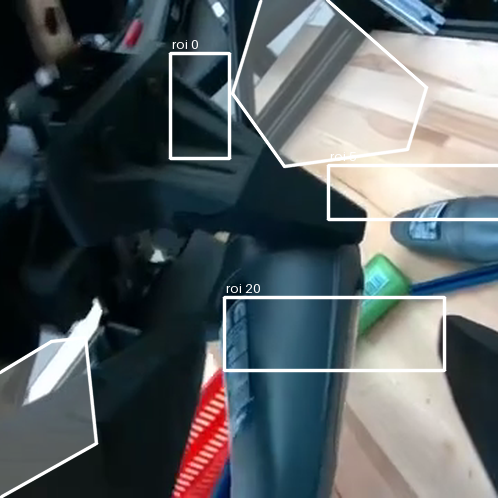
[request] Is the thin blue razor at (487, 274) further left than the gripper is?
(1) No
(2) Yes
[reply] 1
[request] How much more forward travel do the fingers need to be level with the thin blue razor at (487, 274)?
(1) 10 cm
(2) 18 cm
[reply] 2
